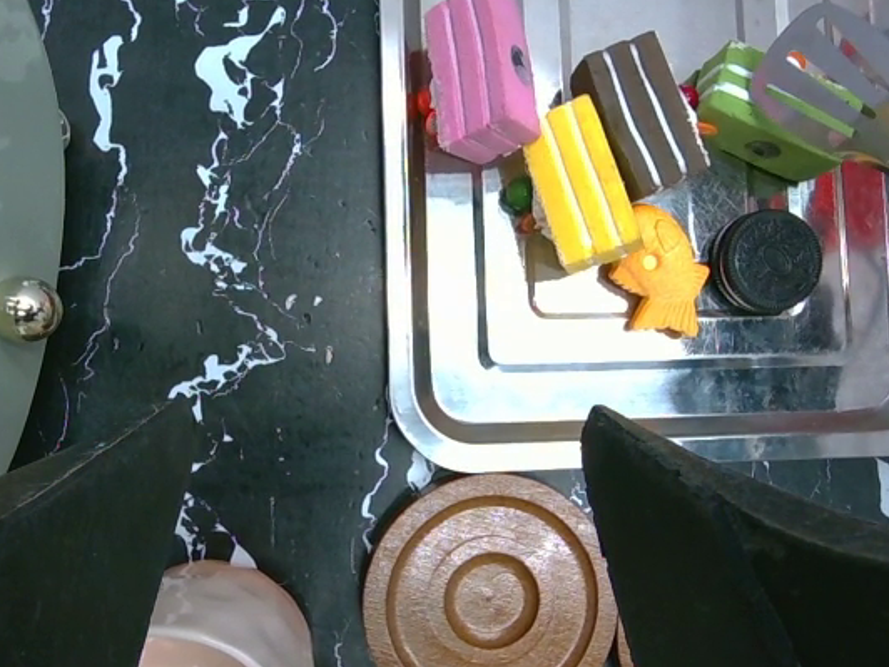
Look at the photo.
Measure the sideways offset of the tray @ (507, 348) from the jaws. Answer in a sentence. It comes to 5.2 centimeters right.
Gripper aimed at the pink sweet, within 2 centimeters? No
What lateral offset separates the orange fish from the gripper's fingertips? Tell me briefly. Close to 11.7 centimeters right.
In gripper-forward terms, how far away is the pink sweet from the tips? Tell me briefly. 17.3 centimeters more.
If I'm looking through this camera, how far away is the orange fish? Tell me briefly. Close to 28.1 centimeters.
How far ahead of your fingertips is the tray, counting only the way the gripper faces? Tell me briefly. Around 10.2 centimeters forward.
